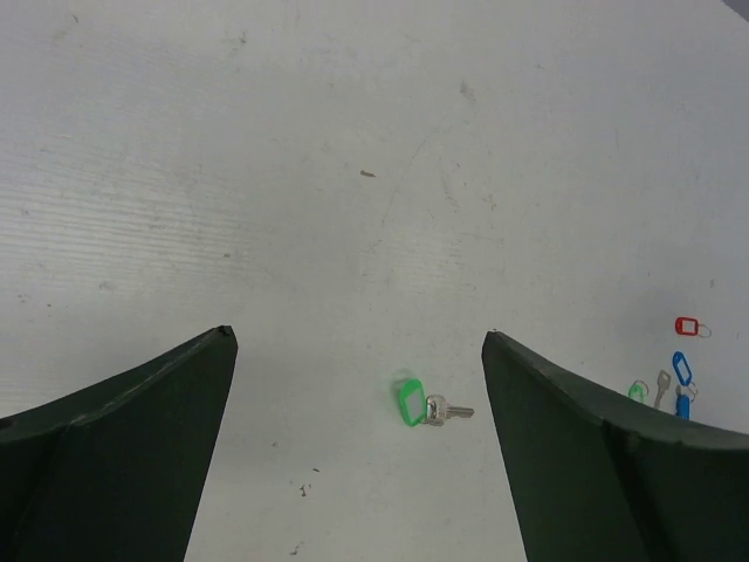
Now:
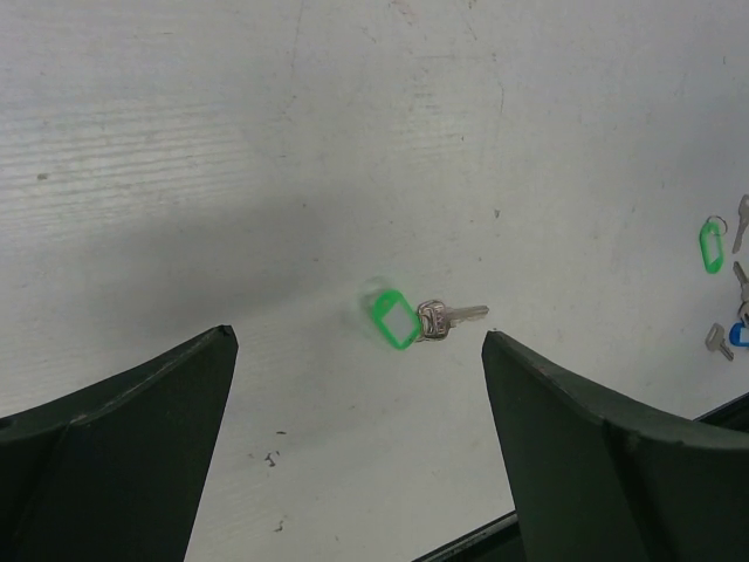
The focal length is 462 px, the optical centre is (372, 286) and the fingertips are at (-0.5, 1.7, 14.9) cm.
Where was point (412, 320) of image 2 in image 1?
[423, 406]
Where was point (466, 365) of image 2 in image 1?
[452, 450]
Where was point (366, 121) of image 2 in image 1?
[418, 264]
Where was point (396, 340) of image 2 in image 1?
[409, 418]
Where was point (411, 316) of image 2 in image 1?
[423, 402]
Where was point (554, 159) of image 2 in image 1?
[531, 315]
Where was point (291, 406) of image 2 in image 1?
[328, 451]
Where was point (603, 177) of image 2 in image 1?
[562, 334]
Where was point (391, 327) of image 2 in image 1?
[409, 407]
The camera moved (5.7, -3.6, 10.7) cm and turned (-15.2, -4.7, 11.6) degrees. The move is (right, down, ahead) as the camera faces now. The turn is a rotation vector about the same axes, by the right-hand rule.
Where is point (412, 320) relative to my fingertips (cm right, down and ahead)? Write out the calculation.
Same point in image 1: (423, 406)
Lens distortion: small
With the camera's turn undone = (423, 406) rotated by (15.2, 4.7, -11.6) degrees = (470, 266)
Shift in x = 470 - 412 = 58 px
Pixels from centre = 470 - 372 = 98 px
Depth = (focal length × move right - pixels from centre × move ahead) / shift = (462 × 5.7 - 98 × 10.7) / 58 = (2633.4 - 1048.6) / 58 = 1584.8 / 58 = 27.3 cm
Right of the camera = (x - centre x) × depth / focal length = (412 - 372) × 27.3 / 462 = 2.4 cm
Down from the camera = (y - centre y) × depth / focal length = (320 - 286) × 27.3 / 462 = 2.0 cm
Offset = (right, down, depth) - fingertips = (2.4, 2.0, 27.3) - (-0.5, 1.7, 14.9) = (2.9, 0.3, 12.4) cm
If I closed now, would that point be between the fingertips? no
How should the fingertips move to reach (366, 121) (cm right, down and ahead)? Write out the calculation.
Same point in image 1: (418, 264)
Lens distortion: small
With the camera's turn undone = (418, 264) rotated by (15.2, 4.7, -11.6) degrees = (441, 123)
Shift in x = 441 - 366 = 75 px
Pixels from centre = 441 - 372 = 69 px
Depth = (focal length × move right - pixels from centre × move ahead) / shift = (462 × 5.7 - 69 × 10.7) / 75 = (2633.4 - 738.3) / 75 = 1895.1 / 75 = 25.3 cm
Right of the camera = (x - centre x) × depth / focal length = (366 - 372) × 25.3 / 462 = -0.3 cm
Down from the camera = (y - centre y) × depth / focal length = (121 - 286) × 25.3 / 462 = -9.0 cm
Offset = (right, down, depth) - fingertips = (-0.3, -9.0, 25.3) - (-0.5, 1.7, 14.9) = (0.2, -10.7, 10.4) cm
If I closed now, would that point be between the fingertips? no
